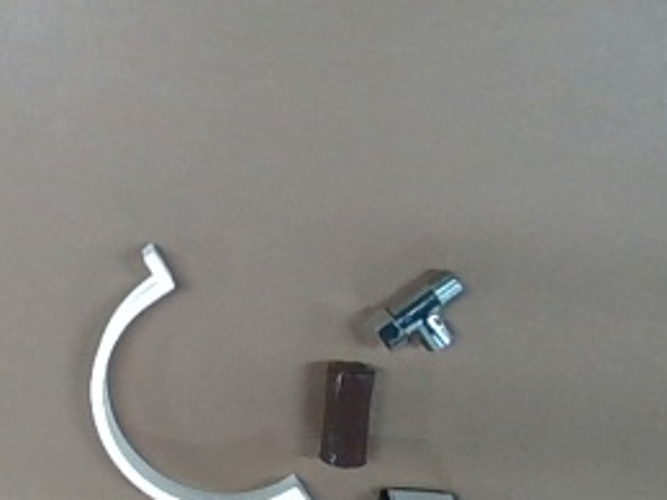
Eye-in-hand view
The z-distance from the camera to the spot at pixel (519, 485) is 66 centimetres.
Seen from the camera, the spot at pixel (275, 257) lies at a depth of 62 centimetres.
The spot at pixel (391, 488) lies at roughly 65 centimetres from the camera.
